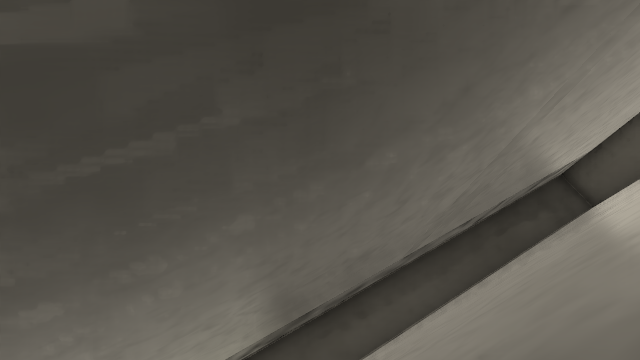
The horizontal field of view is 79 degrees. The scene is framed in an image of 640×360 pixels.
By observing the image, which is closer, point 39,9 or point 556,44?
point 39,9

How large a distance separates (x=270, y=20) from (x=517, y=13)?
0.412ft

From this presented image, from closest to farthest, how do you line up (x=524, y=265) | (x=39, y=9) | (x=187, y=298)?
(x=39, y=9), (x=187, y=298), (x=524, y=265)

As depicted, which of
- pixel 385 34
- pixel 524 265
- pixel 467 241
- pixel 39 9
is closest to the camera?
pixel 39 9

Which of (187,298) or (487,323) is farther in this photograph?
(187,298)

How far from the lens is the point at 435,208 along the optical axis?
0.45 m

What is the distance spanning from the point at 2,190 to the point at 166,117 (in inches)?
1.81

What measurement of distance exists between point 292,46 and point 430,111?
116 mm

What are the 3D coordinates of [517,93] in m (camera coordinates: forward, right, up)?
(0.264, 0.134, 0.059)

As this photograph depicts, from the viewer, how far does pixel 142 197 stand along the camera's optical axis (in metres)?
0.14

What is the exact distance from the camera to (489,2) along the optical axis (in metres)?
0.15

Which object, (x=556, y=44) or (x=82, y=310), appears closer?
(x=82, y=310)

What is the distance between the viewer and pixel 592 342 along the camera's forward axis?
0.229 ft

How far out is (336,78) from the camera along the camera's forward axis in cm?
14.1

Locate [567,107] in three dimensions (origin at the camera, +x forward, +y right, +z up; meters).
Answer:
(0.379, 0.241, 0.071)

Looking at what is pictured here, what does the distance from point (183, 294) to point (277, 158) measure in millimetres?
129

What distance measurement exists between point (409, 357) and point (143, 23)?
226mm

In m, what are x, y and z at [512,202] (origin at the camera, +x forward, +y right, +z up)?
(0.867, 0.429, -0.050)

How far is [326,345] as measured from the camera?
2.180 feet

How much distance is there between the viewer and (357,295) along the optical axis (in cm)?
71.5

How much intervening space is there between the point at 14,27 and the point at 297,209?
0.17 metres

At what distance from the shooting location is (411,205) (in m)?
0.37

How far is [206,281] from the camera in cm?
24.4
